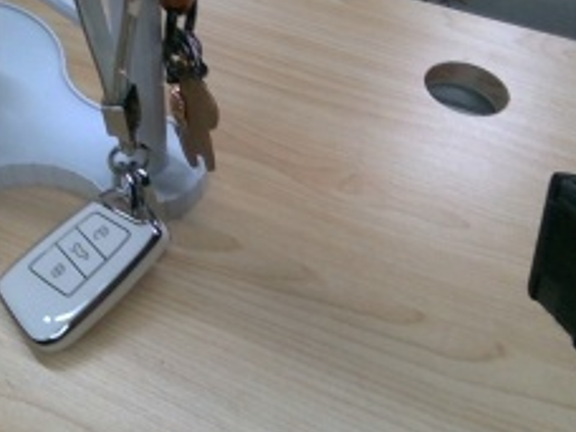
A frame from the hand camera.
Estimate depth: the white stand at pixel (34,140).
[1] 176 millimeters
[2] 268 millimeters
[2]
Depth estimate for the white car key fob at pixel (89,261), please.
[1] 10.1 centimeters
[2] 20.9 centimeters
[2]
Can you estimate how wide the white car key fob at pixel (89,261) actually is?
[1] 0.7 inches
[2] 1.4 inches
[2]
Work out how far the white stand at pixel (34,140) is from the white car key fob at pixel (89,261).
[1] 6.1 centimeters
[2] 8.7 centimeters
[2]
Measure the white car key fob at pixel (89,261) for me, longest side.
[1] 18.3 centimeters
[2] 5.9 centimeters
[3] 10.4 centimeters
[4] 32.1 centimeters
[2]
